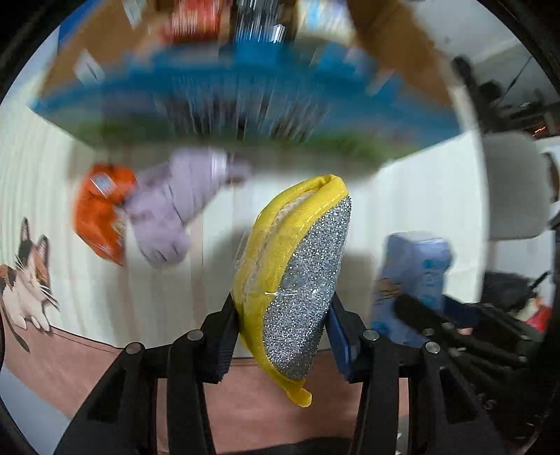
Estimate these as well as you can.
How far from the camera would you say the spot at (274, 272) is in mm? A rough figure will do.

81

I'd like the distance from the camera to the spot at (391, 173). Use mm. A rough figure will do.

203

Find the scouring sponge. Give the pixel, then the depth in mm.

(298, 276), 84 mm

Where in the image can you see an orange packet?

(102, 209)

